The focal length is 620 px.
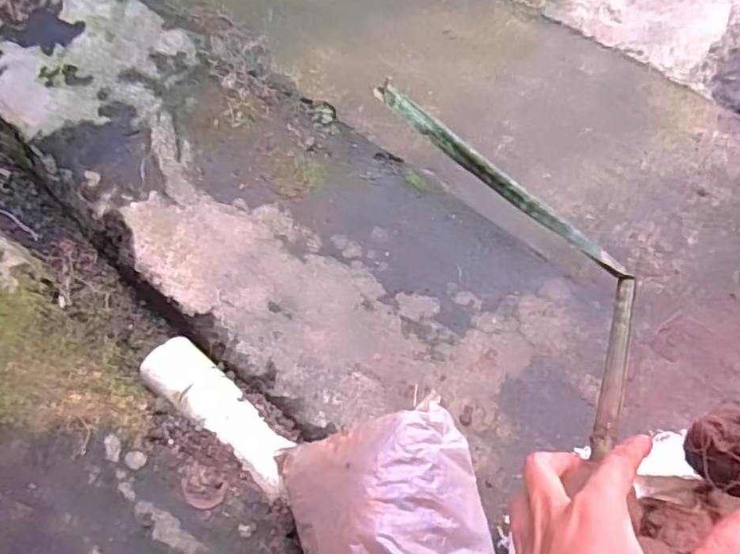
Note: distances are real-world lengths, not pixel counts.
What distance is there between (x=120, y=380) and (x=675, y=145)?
103.1 cm

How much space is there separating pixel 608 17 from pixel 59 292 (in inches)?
48.08

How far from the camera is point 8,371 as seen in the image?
2.826 ft

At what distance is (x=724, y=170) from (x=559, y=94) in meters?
0.32

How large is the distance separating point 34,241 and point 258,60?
0.53 m

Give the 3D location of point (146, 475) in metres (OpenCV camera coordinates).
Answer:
(-0.290, 0.258, 0.801)

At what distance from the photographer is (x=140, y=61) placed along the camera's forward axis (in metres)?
1.22

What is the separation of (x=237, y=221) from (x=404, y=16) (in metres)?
0.64

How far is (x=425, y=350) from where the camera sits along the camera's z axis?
0.89 metres

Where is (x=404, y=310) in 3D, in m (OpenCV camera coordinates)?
(0.051, 0.050, 0.919)

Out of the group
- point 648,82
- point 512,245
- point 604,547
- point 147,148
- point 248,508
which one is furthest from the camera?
point 648,82

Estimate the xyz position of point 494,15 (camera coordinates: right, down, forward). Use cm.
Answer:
(26.7, -56.0, 133.3)

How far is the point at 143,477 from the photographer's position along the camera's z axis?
79.8cm

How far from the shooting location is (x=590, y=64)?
1.25 m

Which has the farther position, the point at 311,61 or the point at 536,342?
the point at 311,61

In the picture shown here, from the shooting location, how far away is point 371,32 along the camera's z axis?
129.3 cm

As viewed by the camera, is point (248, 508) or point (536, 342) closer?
point (248, 508)

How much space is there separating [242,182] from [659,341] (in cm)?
70.3

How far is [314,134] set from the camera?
44.04 inches

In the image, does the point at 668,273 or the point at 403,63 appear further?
the point at 403,63

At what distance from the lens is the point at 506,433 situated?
2.711ft

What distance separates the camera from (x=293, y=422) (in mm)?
844

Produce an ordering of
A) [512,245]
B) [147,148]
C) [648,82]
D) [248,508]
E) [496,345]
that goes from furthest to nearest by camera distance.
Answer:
[648,82] → [147,148] → [512,245] → [496,345] → [248,508]
